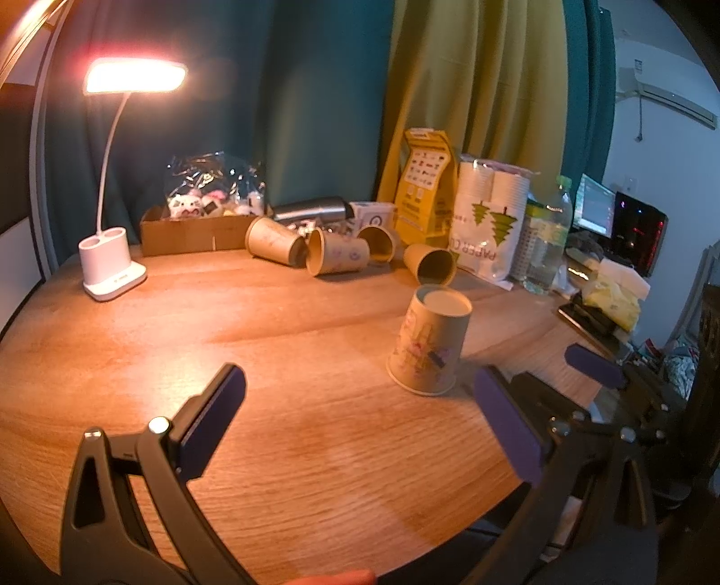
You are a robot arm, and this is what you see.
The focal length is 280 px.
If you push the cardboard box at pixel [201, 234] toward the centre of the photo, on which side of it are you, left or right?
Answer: Left.
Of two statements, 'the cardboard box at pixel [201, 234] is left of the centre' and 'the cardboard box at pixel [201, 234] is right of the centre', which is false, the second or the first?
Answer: The second.
